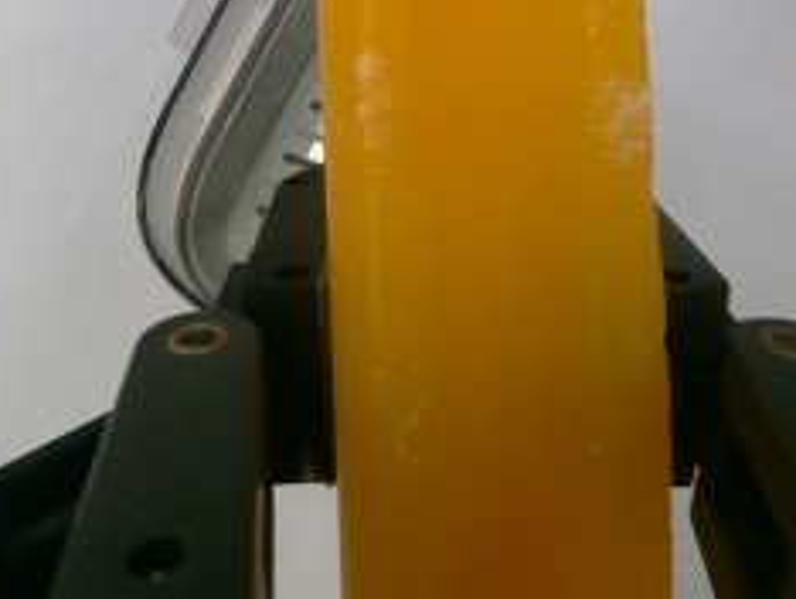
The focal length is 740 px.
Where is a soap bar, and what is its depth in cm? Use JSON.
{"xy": [498, 294], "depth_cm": 7.4}
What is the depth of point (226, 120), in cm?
18.8
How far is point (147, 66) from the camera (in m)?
0.245
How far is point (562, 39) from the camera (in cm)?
7.6
